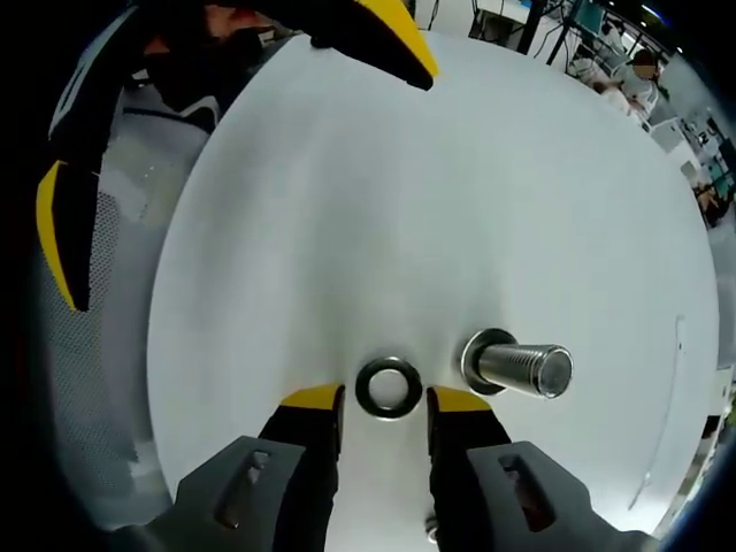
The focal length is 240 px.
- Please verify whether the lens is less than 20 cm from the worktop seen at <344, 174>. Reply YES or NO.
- YES
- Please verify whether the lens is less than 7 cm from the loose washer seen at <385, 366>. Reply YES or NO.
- NO
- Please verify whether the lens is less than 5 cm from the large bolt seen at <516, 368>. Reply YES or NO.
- NO
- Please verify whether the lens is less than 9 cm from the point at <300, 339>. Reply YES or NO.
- NO
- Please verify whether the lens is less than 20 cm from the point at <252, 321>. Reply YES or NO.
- YES
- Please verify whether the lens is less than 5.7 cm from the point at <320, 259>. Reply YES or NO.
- NO
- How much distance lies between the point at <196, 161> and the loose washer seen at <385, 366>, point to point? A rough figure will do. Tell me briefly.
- Close to 25 cm.
